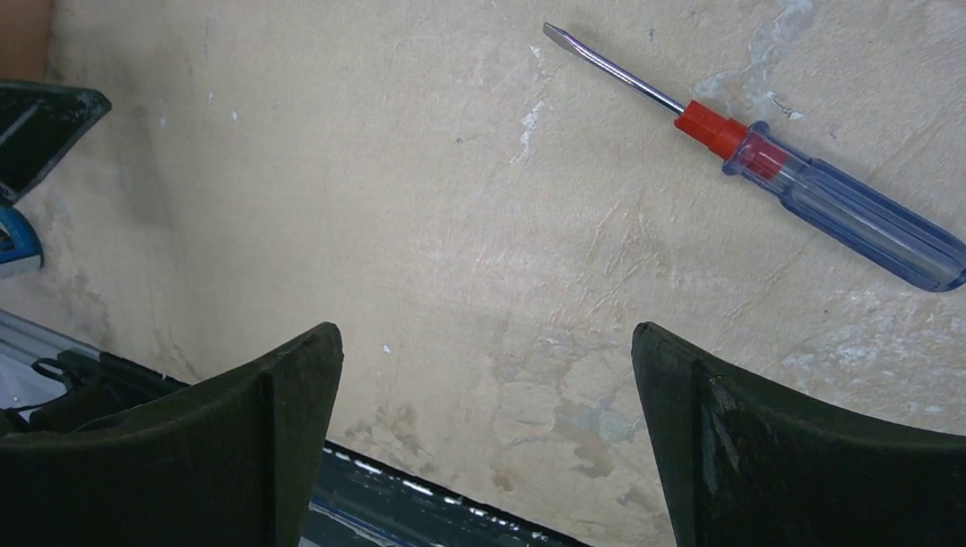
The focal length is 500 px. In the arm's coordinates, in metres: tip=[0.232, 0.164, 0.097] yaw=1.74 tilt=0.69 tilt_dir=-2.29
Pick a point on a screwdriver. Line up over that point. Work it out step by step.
Screwdriver: at (829, 199)
Spot straight below the gripper: (582, 249)
Offset right in the picture ≈ 0.087 m
Offset up in the picture ≈ 0.034 m
Picture right, in the arm's axes = (cos(yaw), sin(yaw)) = (cos(1.74), sin(1.74)) = (-0.168, 0.986)
Picture up, in the arm's axes = (-sin(yaw), cos(yaw)) = (-0.986, -0.168)
Move = offset right × picture right + offset up × picture up = 0.087 × (-0.168, 0.986) + 0.034 × (-0.986, -0.168) = (-0.048, 0.080) m
New position = tip + move = (0.232, 0.164) + (-0.048, 0.080) = (0.184, 0.244) m
Distance to move = √((-0.048)² + 0.080²) = 0.093 m
Lined up already (within 0.02 m)? 0.093 ≥ 0.02, so no
